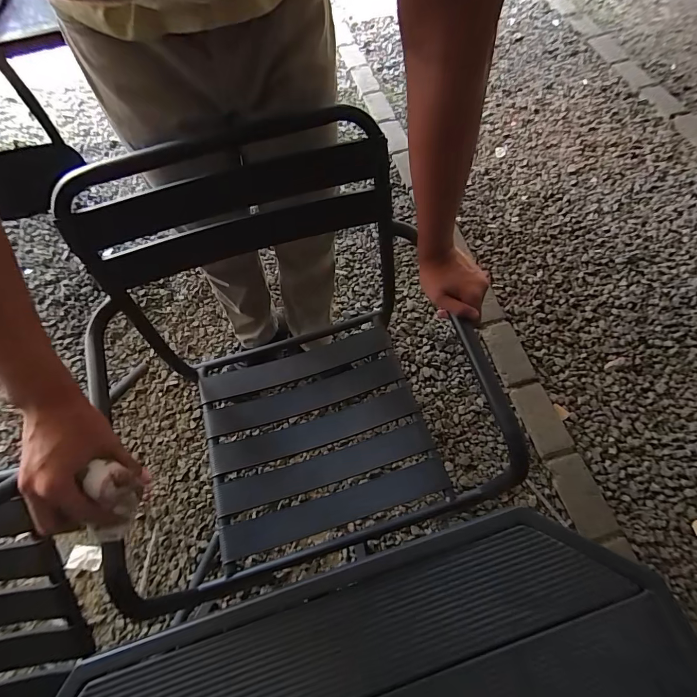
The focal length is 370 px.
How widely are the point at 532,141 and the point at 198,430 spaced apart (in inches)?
71.66

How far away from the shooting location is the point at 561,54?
193.4cm

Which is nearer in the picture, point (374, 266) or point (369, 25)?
point (374, 266)

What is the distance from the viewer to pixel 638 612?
0.326 m

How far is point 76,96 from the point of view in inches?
73.81

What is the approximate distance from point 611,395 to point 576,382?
0.105m

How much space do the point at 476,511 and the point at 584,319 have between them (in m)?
0.760

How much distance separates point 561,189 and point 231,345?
1458 mm

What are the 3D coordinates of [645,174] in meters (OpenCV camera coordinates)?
(1.269, -0.745, 1.598)

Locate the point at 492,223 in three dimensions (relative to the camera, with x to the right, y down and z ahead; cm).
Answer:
(56.9, -49.2, 147.3)

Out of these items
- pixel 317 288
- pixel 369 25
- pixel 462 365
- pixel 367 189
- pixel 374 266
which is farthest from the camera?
pixel 369 25

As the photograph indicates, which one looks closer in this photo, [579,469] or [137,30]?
[137,30]

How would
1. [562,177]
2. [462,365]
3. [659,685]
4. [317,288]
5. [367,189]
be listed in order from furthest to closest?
1. [562,177]
2. [462,365]
3. [317,288]
4. [367,189]
5. [659,685]

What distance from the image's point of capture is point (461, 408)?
116.2 cm

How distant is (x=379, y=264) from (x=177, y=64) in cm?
98.0

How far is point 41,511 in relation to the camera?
0.389m

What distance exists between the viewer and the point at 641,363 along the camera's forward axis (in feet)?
4.038

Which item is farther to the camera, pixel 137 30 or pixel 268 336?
pixel 268 336

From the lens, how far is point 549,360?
4.051ft

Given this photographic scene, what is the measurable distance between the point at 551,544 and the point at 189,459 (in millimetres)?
1013

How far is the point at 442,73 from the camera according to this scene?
34.2cm

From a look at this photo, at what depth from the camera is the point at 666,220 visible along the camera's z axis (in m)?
1.477

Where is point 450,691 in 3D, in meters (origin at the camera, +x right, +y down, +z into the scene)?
(0.090, 0.303, 0.331)
